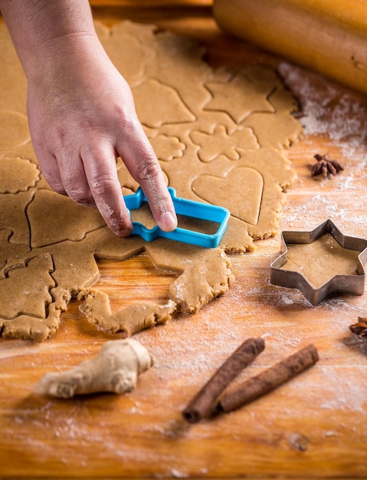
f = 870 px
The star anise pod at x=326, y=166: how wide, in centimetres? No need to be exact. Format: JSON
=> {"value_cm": 2}
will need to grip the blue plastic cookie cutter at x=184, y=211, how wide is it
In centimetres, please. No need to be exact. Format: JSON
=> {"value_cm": 3}
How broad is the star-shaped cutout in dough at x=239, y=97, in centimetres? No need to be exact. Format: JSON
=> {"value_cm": 5}
